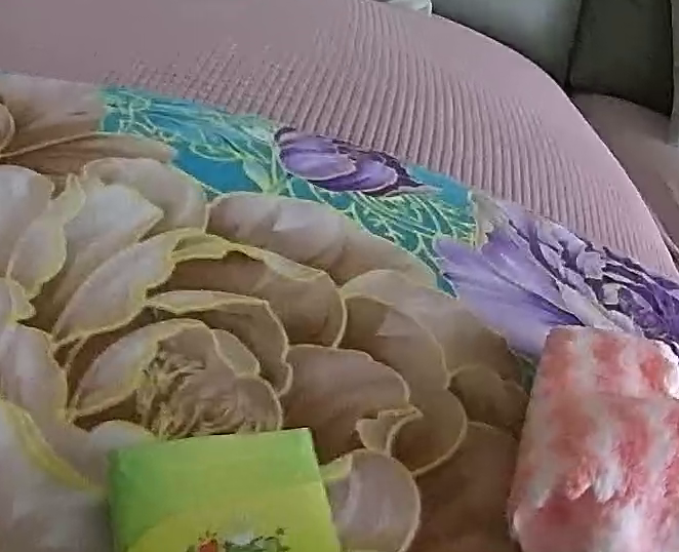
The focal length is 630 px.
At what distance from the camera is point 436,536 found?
15.2 cm

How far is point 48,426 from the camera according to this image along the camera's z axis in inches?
5.64

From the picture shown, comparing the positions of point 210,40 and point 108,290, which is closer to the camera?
point 108,290

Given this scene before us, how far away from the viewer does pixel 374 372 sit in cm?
19.6

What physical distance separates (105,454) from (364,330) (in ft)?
0.323

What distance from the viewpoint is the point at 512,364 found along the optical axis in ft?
0.731

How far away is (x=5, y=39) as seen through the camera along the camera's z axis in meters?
0.390

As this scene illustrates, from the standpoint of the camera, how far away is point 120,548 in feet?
0.361

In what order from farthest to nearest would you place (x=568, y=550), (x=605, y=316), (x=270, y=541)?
1. (x=605, y=316)
2. (x=568, y=550)
3. (x=270, y=541)

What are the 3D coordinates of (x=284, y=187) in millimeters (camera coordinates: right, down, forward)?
(-22, -38, 271)

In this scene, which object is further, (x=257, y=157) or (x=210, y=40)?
(x=210, y=40)

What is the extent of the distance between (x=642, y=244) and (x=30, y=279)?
37.9 cm

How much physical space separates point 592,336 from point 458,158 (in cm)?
19.2

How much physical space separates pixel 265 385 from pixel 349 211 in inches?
4.48

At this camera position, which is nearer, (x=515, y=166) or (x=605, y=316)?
(x=605, y=316)

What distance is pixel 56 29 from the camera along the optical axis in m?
0.415

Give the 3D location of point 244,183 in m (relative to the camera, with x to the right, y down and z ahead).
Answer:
(-0.038, -0.040, 0.264)

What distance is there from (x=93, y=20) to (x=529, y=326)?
1.276 ft

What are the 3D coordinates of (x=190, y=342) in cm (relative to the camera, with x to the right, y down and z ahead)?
(-4.4, 1.9, 18.2)

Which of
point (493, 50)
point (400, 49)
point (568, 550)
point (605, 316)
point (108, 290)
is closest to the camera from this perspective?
point (568, 550)

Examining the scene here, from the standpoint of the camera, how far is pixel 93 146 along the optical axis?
0.261 meters

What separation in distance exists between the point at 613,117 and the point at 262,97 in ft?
1.895

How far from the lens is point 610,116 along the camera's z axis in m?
0.767
